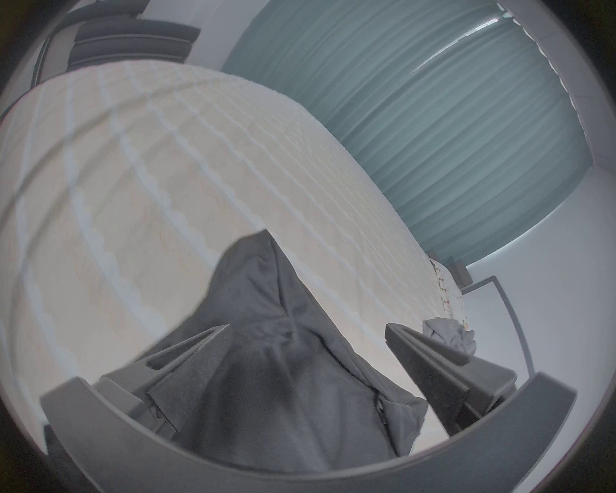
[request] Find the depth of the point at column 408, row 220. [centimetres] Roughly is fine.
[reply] 132 centimetres from the camera.
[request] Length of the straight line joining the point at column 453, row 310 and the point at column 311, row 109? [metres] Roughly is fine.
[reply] About 1.79 metres apart.
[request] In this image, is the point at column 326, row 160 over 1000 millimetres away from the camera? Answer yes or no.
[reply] no
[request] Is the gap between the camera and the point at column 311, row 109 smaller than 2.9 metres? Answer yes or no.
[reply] yes
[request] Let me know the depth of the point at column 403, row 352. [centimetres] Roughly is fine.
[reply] Somewhere near 7 centimetres.
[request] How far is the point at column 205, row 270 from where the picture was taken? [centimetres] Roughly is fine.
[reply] The camera is 13 centimetres from the point at column 205, row 270.
